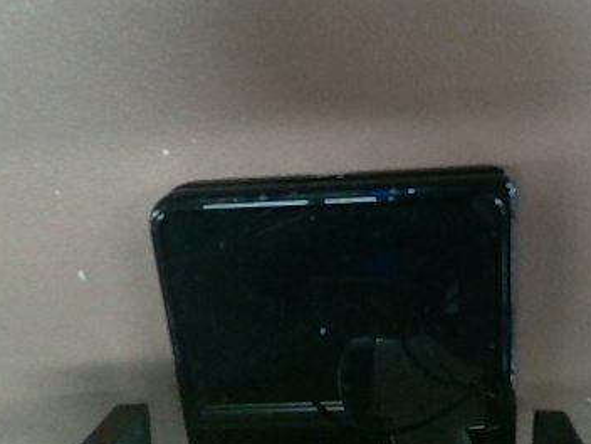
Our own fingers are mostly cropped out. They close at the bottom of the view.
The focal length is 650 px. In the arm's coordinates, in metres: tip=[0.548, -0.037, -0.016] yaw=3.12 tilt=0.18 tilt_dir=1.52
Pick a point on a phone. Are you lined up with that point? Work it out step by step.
Phone: at (339, 306)
Going straight down, the gripper lands at: (347, 424)
Offset right in the image ~ 0.001 m
Offset up in the image ~ 0.044 m
Image right, in the arm's axes = (cos(yaw), sin(yaw)) = (cos(3.12), sin(3.12)) = (-1.000, 0.022)
Image up, in the arm's axes = (-sin(yaw), cos(yaw)) = (-0.022, -1.000)
Move = offset right * image right + offset up * image up = 0.001 * (-1.000, 0.022) + 0.044 * (-0.022, -1.000) = (-0.002, -0.044) m
Goal = tip + move = (0.548, -0.037) + (-0.002, -0.044) = (0.546, -0.081) m
Distance to move = sqrt((-0.002)**2 + (-0.044)**2) = 0.044 m
Lined up (within 0.02 m)? 0.044 >= 0.02, so no
